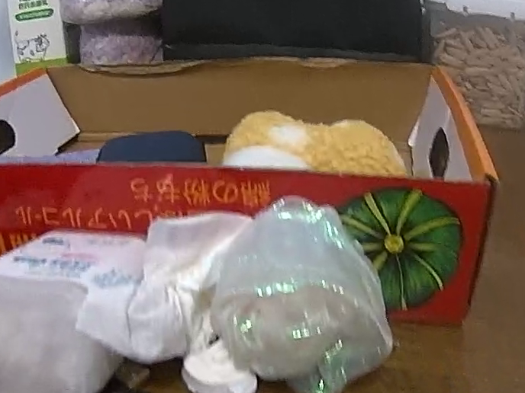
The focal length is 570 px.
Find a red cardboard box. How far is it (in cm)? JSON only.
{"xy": [104, 197], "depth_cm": 23.4}
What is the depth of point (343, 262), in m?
0.19
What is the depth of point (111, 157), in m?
0.34
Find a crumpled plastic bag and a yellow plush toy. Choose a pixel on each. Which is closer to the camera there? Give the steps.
Crumpled plastic bag: at (298, 298), depth ≈ 18.3 cm
Yellow plush toy: at (314, 145), depth ≈ 29.5 cm
Depths: 18.3 < 29.5
Closer: crumpled plastic bag
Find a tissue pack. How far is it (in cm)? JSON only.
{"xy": [30, 314], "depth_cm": 17.6}
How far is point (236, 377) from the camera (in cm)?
20.7
